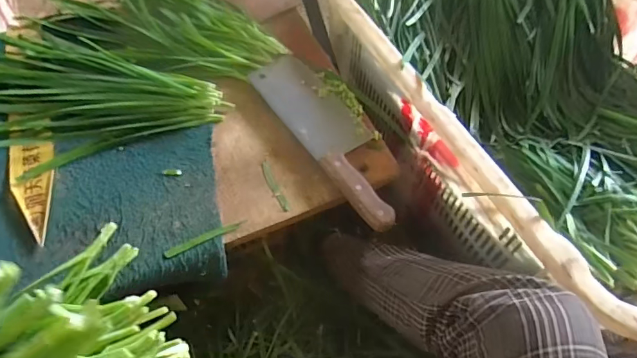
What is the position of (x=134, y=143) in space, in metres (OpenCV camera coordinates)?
(-0.246, -0.048, 0.580)

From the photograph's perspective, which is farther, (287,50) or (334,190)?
(287,50)

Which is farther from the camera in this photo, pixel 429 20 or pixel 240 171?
pixel 429 20

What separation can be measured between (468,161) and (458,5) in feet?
1.148

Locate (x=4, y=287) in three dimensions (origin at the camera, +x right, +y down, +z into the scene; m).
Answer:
(-0.125, 0.043, 0.172)

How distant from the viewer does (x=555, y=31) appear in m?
0.708

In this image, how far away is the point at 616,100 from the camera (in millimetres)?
702

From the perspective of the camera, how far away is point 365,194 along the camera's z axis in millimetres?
523

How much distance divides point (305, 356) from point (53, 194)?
1.346ft

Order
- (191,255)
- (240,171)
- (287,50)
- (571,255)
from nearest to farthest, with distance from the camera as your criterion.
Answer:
(571,255)
(191,255)
(240,171)
(287,50)

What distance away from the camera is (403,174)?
2.357ft

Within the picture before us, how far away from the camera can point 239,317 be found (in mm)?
711

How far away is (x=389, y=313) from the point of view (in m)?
0.539

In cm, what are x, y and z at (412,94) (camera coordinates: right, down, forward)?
(11.9, -10.6, 54.9)

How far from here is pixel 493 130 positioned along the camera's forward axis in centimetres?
69.3

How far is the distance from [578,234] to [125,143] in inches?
23.15

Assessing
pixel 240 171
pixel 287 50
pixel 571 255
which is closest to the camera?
pixel 571 255

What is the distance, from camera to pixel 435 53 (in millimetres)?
691

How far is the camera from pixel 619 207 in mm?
531

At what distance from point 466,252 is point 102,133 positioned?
0.530 meters

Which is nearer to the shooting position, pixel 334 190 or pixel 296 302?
pixel 334 190

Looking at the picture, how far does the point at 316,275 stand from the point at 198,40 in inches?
16.87

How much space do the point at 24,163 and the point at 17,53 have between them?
211mm
